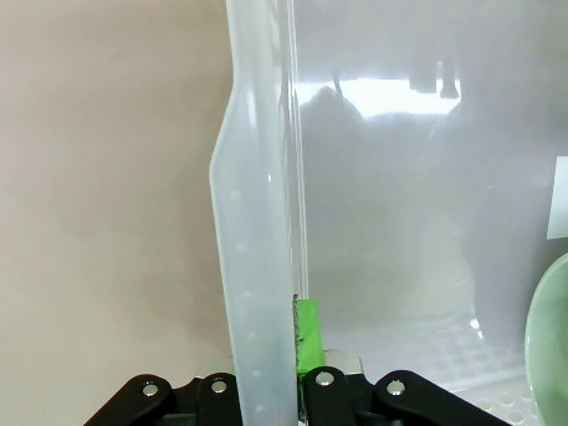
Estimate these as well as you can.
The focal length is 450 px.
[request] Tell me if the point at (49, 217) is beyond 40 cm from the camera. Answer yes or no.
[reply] No
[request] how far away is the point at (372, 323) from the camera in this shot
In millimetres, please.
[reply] 182 mm
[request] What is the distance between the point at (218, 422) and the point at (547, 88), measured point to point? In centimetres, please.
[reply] 17.1 cm
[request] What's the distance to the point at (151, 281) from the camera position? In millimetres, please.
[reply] 173 mm
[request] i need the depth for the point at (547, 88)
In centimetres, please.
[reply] 16.0 cm
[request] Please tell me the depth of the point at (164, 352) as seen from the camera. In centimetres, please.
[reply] 18.4 cm
